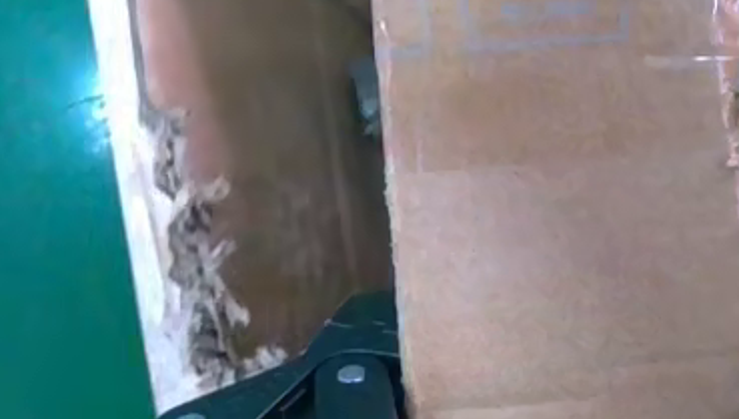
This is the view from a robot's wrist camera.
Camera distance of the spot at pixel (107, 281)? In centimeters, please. The camera is 54.5cm from the spot at pixel (107, 281).
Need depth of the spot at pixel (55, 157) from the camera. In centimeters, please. 55.8cm from the camera.
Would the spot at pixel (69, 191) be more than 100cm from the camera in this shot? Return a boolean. false
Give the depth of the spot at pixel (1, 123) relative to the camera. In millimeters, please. About 570mm.
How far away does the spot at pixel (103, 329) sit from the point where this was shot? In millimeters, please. 545mm.
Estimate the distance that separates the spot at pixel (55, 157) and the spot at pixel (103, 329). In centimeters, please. Close to 10.8cm.
